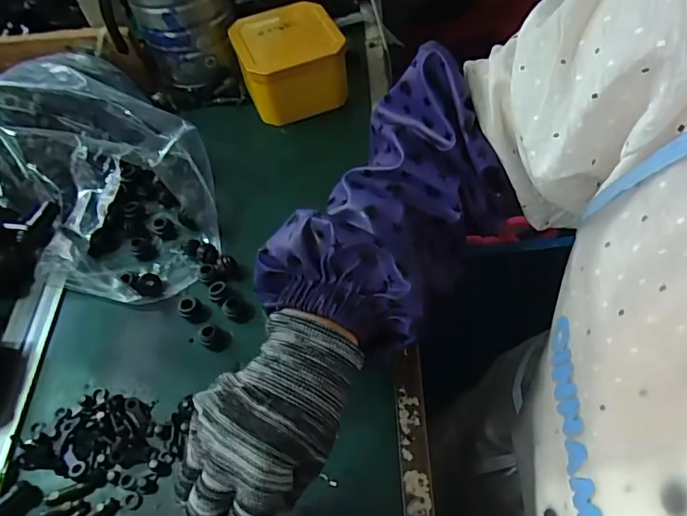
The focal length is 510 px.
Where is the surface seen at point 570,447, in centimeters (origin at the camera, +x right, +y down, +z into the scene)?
(10.6, 8.9, 23.0)

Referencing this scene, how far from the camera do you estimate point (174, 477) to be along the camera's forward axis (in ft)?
1.124

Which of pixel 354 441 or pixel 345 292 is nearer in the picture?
pixel 345 292

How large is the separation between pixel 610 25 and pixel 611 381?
155 mm

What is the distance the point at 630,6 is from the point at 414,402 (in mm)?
261

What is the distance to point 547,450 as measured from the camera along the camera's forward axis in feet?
0.827

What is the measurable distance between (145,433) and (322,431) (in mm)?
172

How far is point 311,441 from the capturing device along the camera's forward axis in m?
0.243

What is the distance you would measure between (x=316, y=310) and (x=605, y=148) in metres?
0.164

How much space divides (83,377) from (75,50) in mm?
361

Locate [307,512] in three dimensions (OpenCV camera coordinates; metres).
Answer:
(-0.023, 0.162, 0.320)

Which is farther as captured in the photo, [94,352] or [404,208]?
[94,352]

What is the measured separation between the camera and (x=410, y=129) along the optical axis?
1.047 ft

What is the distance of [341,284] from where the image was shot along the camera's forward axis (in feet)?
0.919

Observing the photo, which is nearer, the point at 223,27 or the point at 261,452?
the point at 261,452

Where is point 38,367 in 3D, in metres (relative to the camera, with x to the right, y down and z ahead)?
(-0.235, 0.086, 0.406)

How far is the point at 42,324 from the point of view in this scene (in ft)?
1.395

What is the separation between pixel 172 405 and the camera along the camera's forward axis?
1.220 ft

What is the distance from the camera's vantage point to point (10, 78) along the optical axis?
0.489m

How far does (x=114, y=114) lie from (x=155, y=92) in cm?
13.5

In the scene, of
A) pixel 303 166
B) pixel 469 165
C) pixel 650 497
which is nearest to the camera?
pixel 650 497

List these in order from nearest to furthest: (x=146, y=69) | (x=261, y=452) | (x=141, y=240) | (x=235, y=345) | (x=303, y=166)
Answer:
(x=261, y=452) → (x=235, y=345) → (x=141, y=240) → (x=303, y=166) → (x=146, y=69)

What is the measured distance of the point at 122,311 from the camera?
0.427 m
